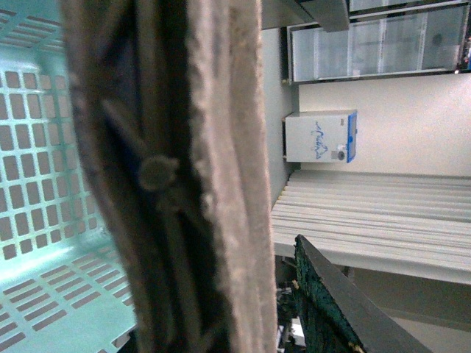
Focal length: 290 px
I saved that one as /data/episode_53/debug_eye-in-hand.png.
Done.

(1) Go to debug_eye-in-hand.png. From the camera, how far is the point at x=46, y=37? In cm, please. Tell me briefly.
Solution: About 25.3 cm from the camera.
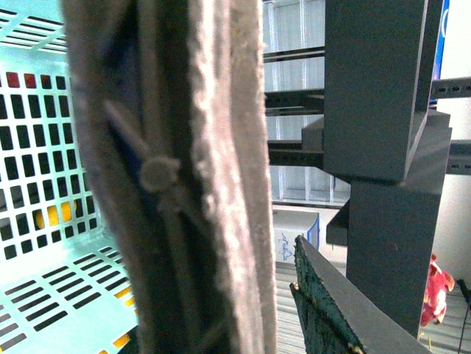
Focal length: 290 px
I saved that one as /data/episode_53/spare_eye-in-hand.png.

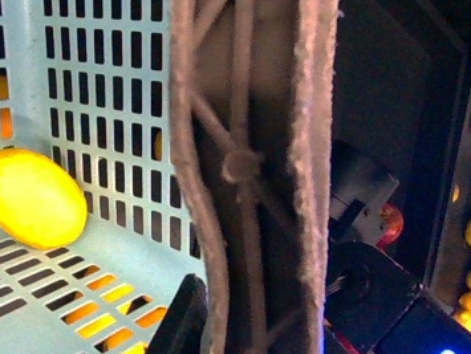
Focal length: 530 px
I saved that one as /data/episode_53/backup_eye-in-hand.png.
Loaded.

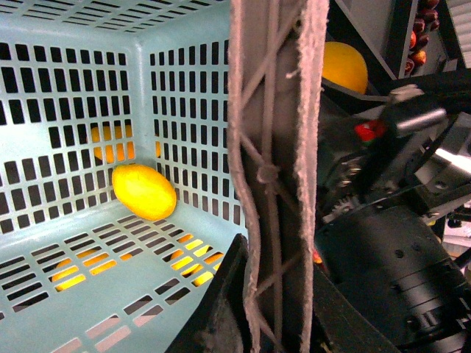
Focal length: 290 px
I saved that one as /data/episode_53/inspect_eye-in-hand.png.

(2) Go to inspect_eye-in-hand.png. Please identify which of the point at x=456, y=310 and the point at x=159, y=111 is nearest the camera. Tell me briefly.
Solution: the point at x=456, y=310
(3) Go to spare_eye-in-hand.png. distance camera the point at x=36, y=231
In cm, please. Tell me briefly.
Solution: Looks like 29.8 cm.
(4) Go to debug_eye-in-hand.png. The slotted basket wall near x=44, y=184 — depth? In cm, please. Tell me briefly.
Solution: About 29.8 cm.
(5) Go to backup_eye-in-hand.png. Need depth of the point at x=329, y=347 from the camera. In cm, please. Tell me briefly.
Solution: It's about 7.9 cm away.
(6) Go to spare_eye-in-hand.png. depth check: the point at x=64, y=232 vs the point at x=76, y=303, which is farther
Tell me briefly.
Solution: The point at x=64, y=232 is the more distant one.
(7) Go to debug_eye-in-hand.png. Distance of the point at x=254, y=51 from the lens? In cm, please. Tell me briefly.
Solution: It's roughly 8.2 cm from the lens.
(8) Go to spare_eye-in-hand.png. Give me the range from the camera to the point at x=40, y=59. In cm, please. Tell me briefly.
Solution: 27.3 cm.
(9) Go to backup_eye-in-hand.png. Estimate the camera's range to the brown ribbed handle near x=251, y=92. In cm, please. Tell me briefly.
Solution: That's 7.2 cm.
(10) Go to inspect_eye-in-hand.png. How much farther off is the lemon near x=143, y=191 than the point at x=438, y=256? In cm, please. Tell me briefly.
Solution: About 17.7 cm.
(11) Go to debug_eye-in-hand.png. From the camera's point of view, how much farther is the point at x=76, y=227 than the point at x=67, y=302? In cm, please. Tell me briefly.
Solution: That's about 6.0 cm.
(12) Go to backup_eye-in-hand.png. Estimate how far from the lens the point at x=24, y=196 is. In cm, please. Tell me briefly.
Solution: Approximately 30.9 cm.
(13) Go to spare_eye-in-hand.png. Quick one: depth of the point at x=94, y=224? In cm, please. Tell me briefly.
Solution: I'd estimate 34.4 cm.
